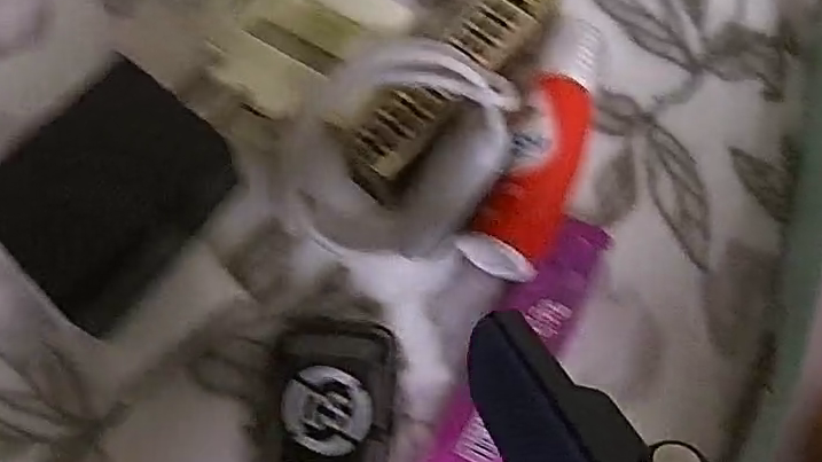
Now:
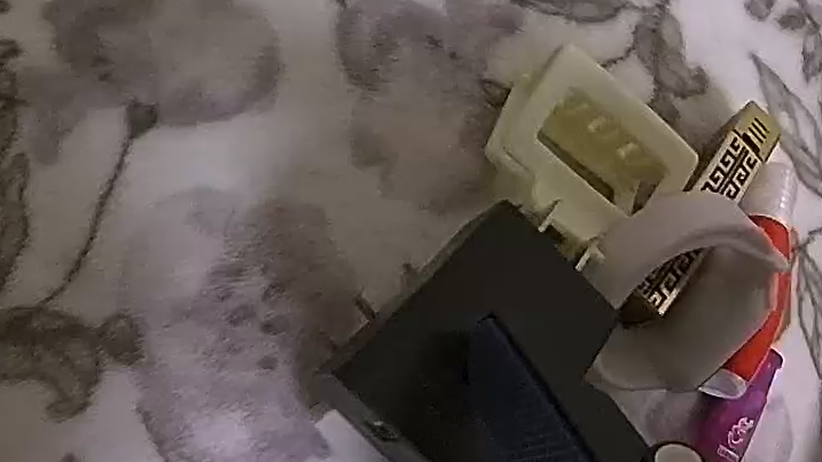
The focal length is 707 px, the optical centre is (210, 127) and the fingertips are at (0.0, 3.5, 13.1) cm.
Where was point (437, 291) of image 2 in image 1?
[44, 145]
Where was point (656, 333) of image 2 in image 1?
[393, 201]
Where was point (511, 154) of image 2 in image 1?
[211, 40]
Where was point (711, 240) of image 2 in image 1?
[390, 78]
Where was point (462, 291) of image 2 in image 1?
[60, 142]
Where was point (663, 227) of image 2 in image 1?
[352, 80]
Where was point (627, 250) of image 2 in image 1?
[319, 110]
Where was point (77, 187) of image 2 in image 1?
out of view
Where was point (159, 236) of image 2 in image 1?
out of view
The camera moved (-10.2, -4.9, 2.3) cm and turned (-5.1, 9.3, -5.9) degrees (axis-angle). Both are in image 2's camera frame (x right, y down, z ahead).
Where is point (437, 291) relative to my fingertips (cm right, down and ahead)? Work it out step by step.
Match in image 1: (44, 145)
Lens distortion: small
With the camera's turn undone = (44, 145) rotated by (5.1, -9.3, 5.9) degrees = (-81, 57)
Shift in x = -81 − 437 = -518 px
Pixels from centre = -81 − 210 = -291 px
Depth = (focal length × move right − pixels from centre × move ahead) / shift = (707 × (-10.2) − (-291) × 2.3) / (-518) = (-7211.4 − (-669.3)) / (-518) = -6542.1 / (-518) = 12.6 cm
Right of the camera ≈ 4.3 cm
Down from the camera ≈ 3.1 cm
From the fingertips = (right, down, depth) − fingertips = (4.3, 3.1, 12.6) − (0.0, 3.5, 13.1) = (4.3, -0.4, -0.5) cm
Is that point where the fingertips would close? maybe
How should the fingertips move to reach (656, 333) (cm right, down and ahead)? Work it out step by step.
Match in image 1: (393, 201)
Lens distortion: too large to triangulate
Depth by eye ≈ 15.5 cm
Right of the camera ≈ 11.9 cm
Down from the camera ≈ 5.5 cm
From the fingertips = (right, down, depth) − fingertips = (11.9, 5.5, 15.5) − (0.0, 3.5, 13.1) = (11.9, 2.0, 2.4) cm
Is that point where the fingertips would close? no
